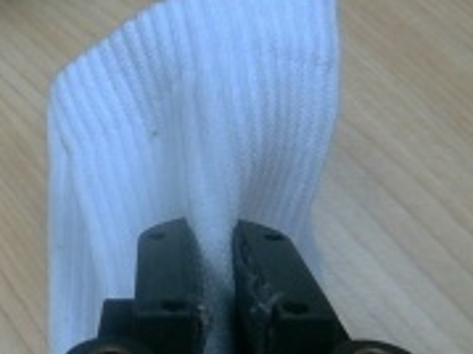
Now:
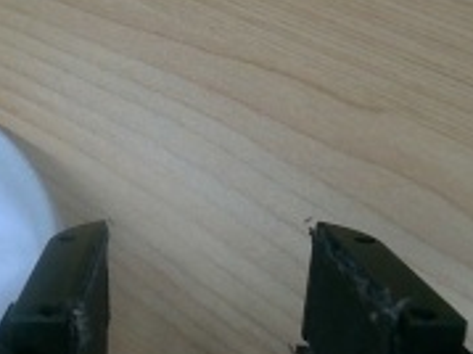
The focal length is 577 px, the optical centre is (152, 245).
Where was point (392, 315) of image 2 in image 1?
on the gripper
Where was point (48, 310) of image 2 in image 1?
on the gripper
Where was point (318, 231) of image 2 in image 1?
on the gripper
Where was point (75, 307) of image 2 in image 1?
on the gripper
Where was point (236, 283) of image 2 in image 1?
out of view
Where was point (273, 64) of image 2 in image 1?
out of view
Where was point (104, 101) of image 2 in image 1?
out of view
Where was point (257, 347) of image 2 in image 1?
out of view
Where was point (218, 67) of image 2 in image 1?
out of view
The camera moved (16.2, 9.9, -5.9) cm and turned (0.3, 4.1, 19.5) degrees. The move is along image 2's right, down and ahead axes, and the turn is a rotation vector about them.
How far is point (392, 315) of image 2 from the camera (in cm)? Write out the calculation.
In image 1: it moves with the camera, so can't triangulate
Depth ≈ 7.2 cm
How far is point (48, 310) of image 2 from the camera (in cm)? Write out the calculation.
In image 1: it moves with the camera, so can't triangulate
Depth ≈ 7.7 cm
